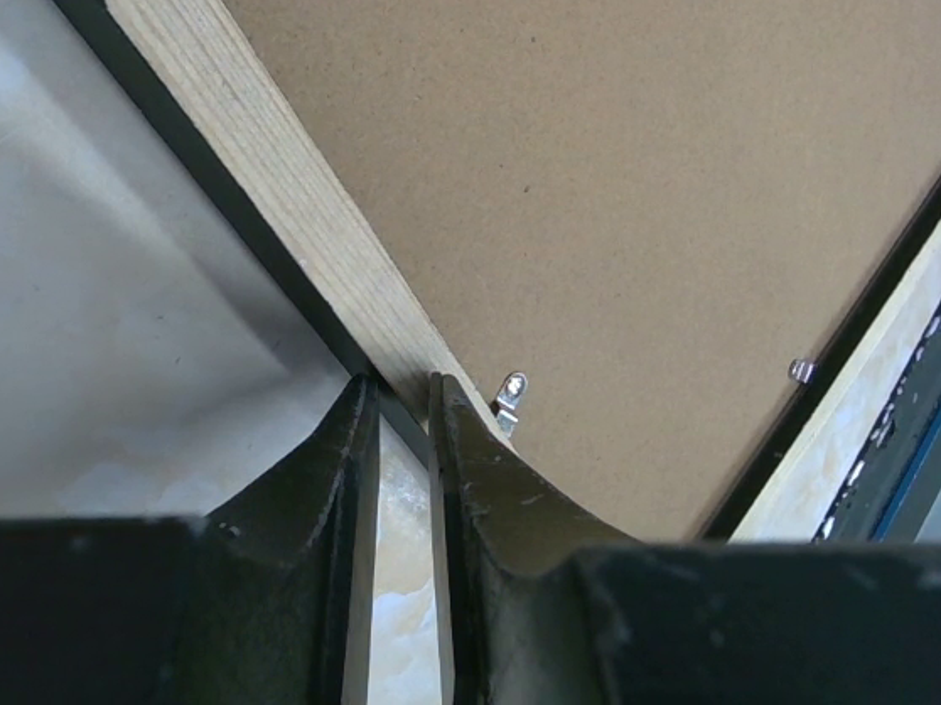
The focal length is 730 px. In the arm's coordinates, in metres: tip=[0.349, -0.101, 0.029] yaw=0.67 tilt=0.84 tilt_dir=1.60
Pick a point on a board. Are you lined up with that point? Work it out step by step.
Board: pixel (636, 96)
Where the gripper would land if lowered straight down: (403, 394)
Error right in the picture ≈ 0.078 m
Error up in the picture ≈ 0.062 m
Picture right, in the arm's axes = (cos(yaw), sin(yaw)) = (cos(0.67), sin(0.67)) = (0.784, 0.621)
Picture up, in the arm's axes = (-sin(yaw), cos(yaw)) = (-0.621, 0.784)
Move = error right × picture right + error up × picture up = 0.078 × (0.784, 0.621) + 0.062 × (-0.621, 0.784) = (0.023, 0.097) m
Goal = tip + move = (0.349, -0.101) + (0.023, 0.097) = (0.372, -0.004) m
Length of the move = √(0.023² + 0.097²) = 0.100 m
Lined up (within 0.02 m)? 0.100 ≥ 0.02, so no
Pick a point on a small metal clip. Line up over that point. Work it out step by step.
Small metal clip: pixel (513, 388)
Where the gripper would land if lowered straight down: (403, 394)
Error right in the picture ≈ 0.041 m
Error up in the picture ≈ -0.011 m
Picture right, in the arm's axes = (cos(yaw), sin(yaw)) = (cos(0.67), sin(0.67)) = (0.784, 0.621)
Picture up, in the arm's axes = (-sin(yaw), cos(yaw)) = (-0.621, 0.784)
Move = error right × picture right + error up × picture up = 0.041 × (0.784, 0.621) + (-0.011) × (-0.621, 0.784) = (0.039, 0.017) m
Goal = tip + move = (0.349, -0.101) + (0.039, 0.017) = (0.388, -0.084) m
Length of the move = √(0.039² + 0.017²) = 0.043 m
Already lined up (within 0.02 m)? 0.043 ≥ 0.02, so no
